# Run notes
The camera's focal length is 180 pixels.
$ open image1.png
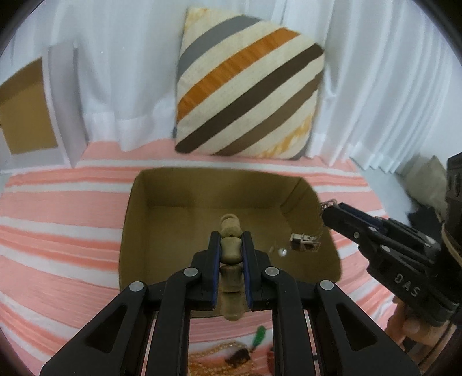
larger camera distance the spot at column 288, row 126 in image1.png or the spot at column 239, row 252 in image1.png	the spot at column 288, row 126 in image1.png
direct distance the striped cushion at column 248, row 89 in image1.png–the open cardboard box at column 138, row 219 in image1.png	13 in
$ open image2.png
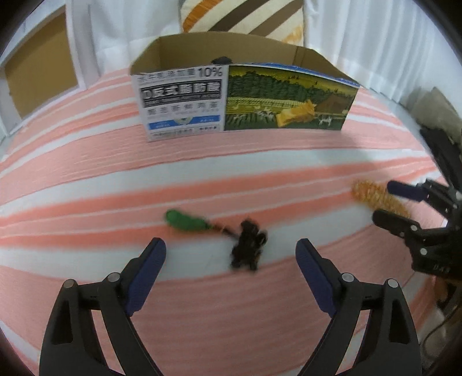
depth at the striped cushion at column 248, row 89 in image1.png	14 in
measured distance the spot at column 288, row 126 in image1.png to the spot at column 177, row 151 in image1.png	12 in
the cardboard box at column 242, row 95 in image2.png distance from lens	6 in
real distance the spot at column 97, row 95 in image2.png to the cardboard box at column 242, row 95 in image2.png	13 in
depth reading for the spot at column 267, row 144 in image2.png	7 in
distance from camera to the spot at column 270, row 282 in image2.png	4 in
